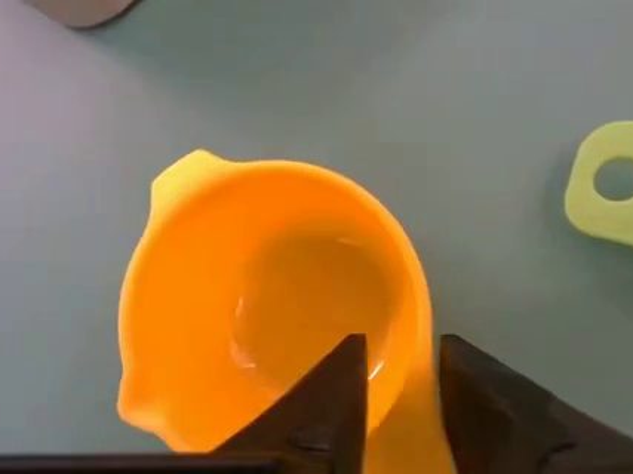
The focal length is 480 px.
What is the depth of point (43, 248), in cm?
16.7
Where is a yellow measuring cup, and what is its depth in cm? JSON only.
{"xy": [270, 310], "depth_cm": 14.0}
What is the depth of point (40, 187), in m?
0.17
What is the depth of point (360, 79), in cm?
15.0
